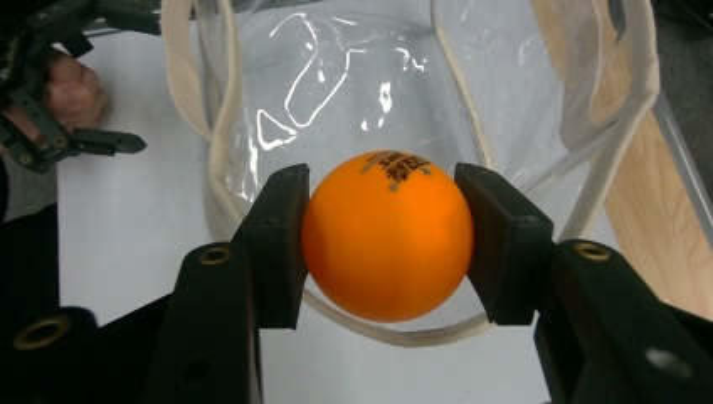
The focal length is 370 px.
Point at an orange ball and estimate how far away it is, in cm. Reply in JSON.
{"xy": [385, 234], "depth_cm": 8.1}
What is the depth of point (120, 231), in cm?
33.1
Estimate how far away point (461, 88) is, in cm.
35.5
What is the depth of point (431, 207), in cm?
8.4
